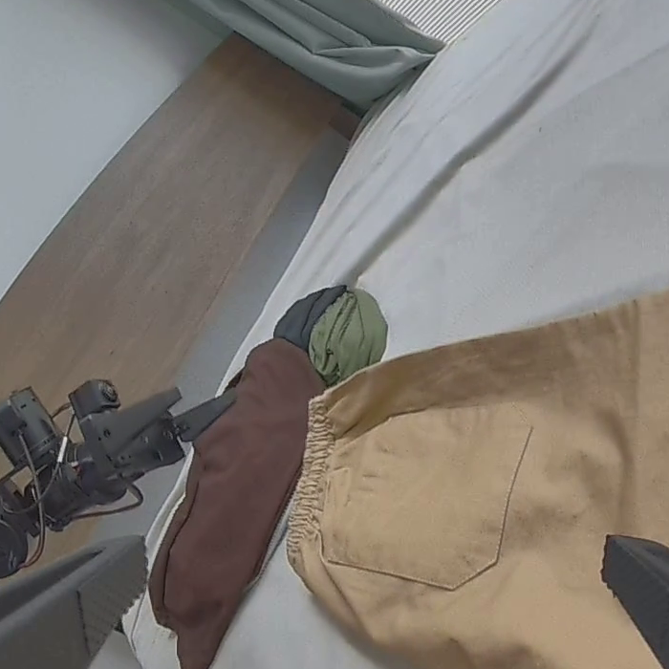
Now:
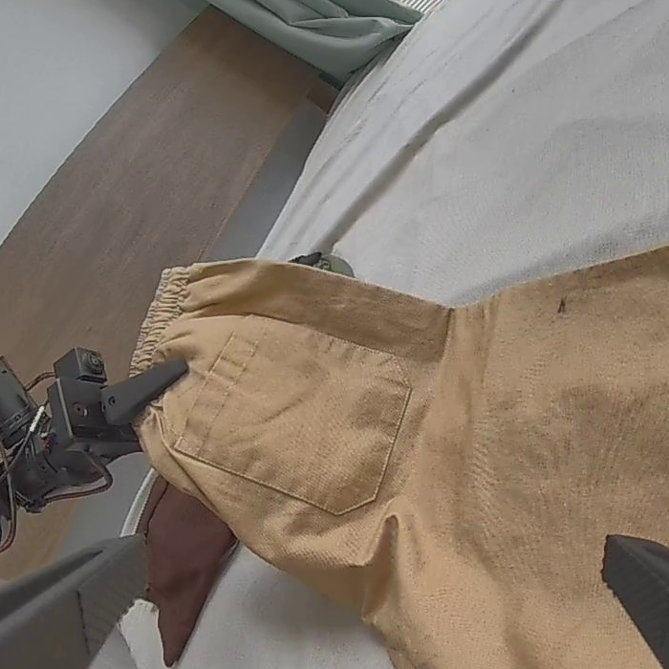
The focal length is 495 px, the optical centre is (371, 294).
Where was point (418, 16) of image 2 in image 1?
[440, 46]
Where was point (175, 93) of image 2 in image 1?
[199, 118]
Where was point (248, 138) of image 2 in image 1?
[271, 165]
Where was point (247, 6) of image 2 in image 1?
[271, 34]
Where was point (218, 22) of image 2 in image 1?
[242, 49]
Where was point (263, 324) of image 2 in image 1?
moved
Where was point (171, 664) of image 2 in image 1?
out of view
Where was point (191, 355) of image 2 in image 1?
moved
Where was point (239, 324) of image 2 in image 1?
moved
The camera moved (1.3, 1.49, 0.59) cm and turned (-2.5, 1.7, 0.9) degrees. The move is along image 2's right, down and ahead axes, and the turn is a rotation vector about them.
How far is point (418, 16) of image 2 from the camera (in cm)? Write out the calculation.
Same point in image 1: (440, 46)
Lens distortion: too large to triangulate
Depth ≈ 119.9 cm
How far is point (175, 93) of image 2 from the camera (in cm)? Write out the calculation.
Same point in image 1: (199, 118)
Lens distortion: too large to triangulate
Depth ≈ 116.0 cm
